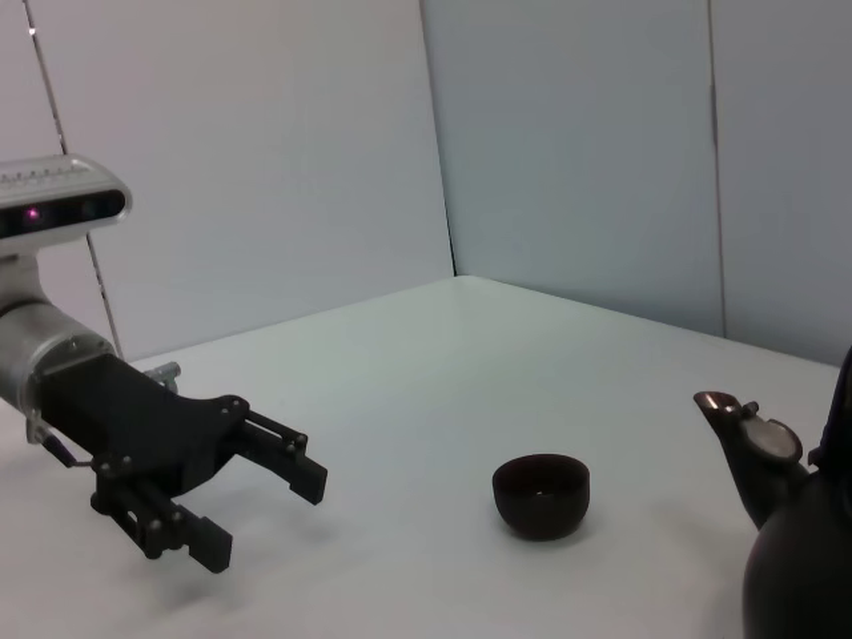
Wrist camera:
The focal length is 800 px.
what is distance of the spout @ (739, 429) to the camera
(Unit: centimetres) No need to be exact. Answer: 34 cm
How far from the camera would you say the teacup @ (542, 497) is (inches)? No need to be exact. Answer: 16 in
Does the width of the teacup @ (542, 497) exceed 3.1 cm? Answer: Yes
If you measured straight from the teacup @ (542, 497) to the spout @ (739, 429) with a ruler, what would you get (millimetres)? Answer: 108 mm
